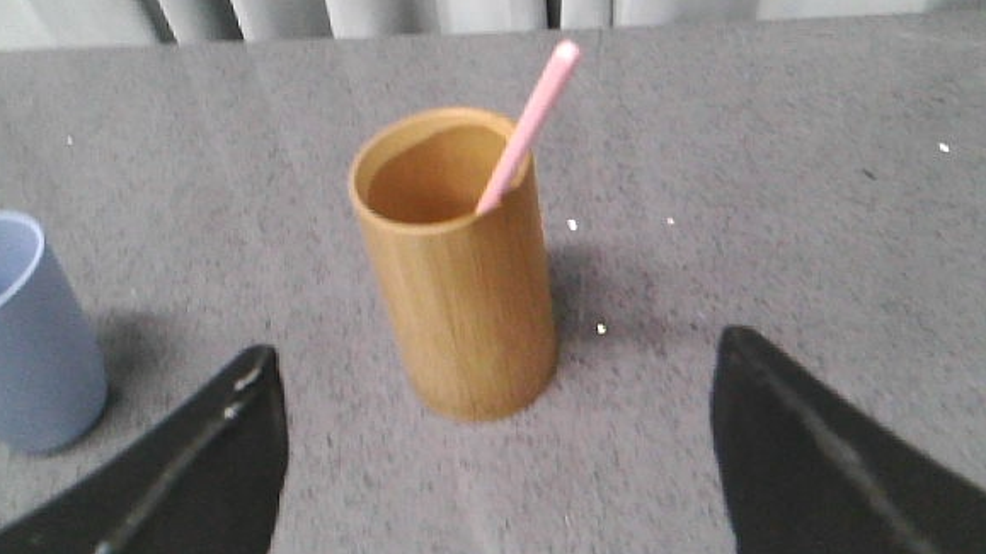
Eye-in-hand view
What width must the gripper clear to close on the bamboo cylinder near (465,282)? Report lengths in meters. It measures about 0.073 m.
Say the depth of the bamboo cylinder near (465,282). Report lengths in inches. Somewhere near 13.4 in.
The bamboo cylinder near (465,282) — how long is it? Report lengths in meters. Around 0.147 m, longest side.
